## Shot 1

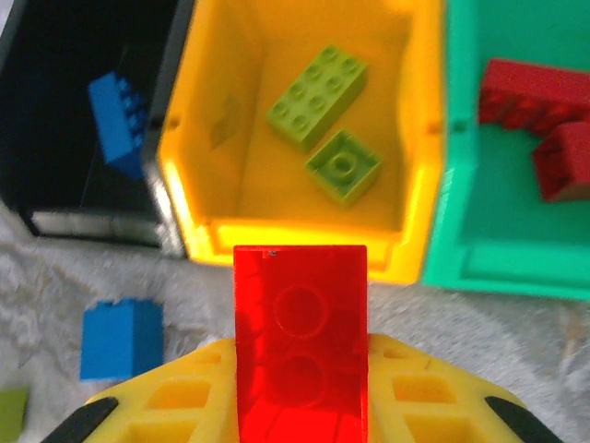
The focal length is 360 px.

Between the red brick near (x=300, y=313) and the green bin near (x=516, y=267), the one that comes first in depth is the red brick.
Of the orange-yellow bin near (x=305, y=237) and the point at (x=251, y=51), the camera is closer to the orange-yellow bin near (x=305, y=237).
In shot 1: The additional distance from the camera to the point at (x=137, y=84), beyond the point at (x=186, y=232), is 9.1cm.
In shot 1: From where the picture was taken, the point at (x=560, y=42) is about 21.9cm away.
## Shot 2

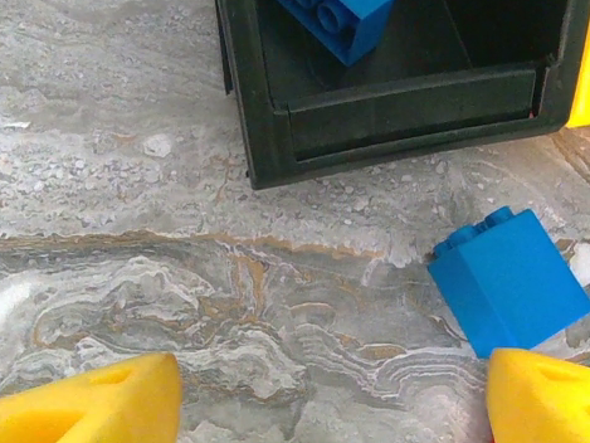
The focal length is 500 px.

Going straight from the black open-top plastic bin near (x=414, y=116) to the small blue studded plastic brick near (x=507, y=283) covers 6.3cm.
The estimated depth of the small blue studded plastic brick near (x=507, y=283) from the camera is 15.6cm.
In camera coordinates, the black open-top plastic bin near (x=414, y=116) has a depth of 16.5cm.
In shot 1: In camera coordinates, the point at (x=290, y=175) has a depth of 23.1cm.
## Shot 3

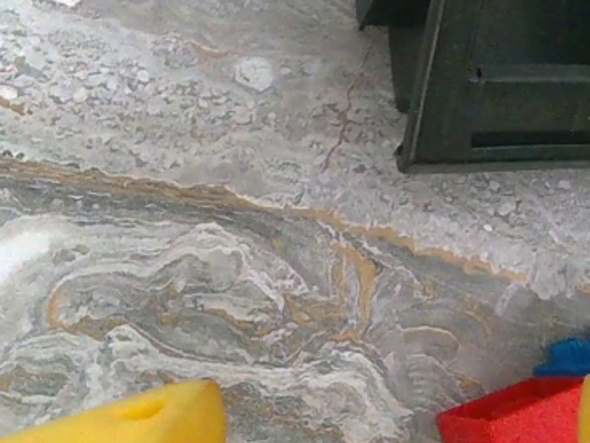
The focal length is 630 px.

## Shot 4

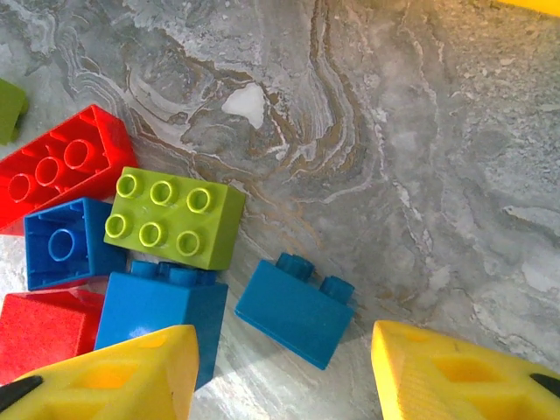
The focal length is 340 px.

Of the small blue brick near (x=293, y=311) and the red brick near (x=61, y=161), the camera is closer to the small blue brick.
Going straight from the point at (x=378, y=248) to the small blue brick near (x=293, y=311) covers 4.5cm.
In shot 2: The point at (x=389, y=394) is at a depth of 17.4cm.
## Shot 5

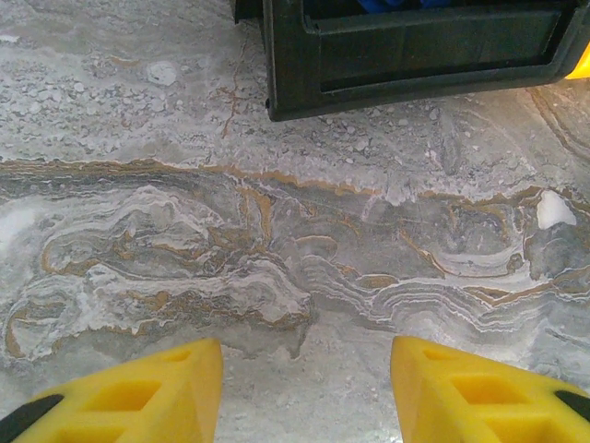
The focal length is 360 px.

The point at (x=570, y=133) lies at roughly 17.5cm from the camera.
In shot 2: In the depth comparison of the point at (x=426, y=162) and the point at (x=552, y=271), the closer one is the point at (x=552, y=271).
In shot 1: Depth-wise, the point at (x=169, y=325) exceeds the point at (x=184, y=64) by 5.1cm.
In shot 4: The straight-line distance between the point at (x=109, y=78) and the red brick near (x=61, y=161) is 5.4cm.
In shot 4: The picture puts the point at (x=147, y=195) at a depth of 13.2cm.
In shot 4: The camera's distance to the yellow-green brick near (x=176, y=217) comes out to 12.7cm.
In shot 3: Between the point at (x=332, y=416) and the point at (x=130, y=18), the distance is 11.8cm.
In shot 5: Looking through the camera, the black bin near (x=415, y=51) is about 11.6cm away.
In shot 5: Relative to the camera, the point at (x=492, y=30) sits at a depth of 12.0cm.
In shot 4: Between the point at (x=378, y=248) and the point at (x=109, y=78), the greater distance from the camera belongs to the point at (x=109, y=78).
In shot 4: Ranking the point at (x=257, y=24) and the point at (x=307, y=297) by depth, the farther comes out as the point at (x=257, y=24).
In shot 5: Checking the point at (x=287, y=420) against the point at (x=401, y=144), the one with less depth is the point at (x=287, y=420).
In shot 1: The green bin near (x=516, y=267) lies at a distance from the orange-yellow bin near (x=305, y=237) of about 9.6cm.
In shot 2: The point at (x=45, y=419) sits 7.5cm from the camera.
